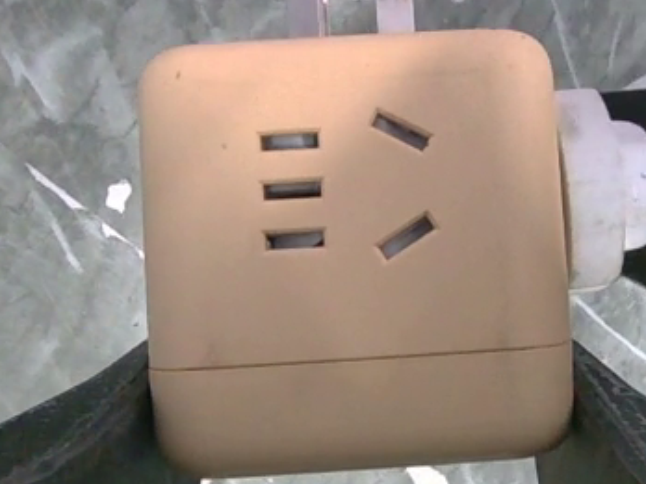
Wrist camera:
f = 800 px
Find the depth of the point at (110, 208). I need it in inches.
8.7 inches
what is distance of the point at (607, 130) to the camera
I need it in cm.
11.3 centimeters
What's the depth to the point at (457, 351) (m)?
0.101 meters
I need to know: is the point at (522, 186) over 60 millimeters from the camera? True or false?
True
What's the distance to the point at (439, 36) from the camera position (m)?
0.103 meters
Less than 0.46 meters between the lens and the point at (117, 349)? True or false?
True
